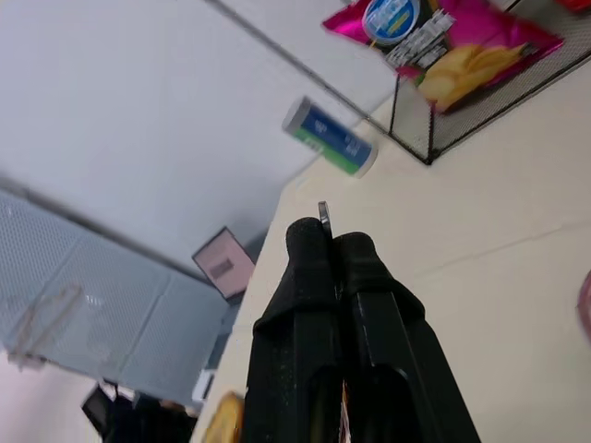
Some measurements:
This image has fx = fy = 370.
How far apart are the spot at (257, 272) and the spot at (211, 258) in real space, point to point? Around 47 centimeters.
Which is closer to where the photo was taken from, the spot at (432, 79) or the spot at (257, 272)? That would be the spot at (432, 79).
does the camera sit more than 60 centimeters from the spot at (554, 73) No.
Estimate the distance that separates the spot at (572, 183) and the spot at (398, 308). I'd say 27 centimeters.
